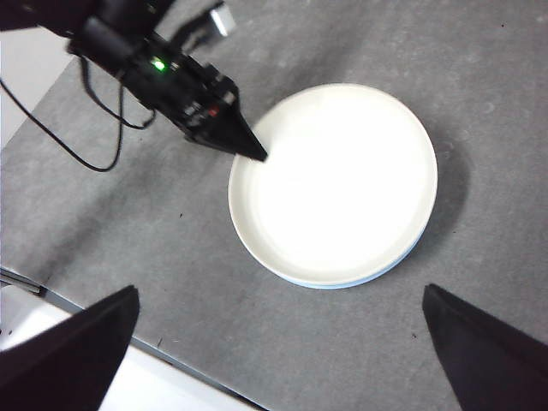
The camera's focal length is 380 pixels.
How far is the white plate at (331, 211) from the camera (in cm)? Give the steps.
True size ≈ 21.2 cm
Opposite edges: (278, 274), (391, 97)
Apparent size = √((391 - 278)² + (274 - 97)²) = 210 px
Distance = focal length × true size / apparent size = 380 × 21.2 / 210 = 38.4 cm
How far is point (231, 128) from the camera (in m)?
0.394
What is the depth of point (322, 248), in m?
0.393
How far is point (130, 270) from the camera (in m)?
0.490
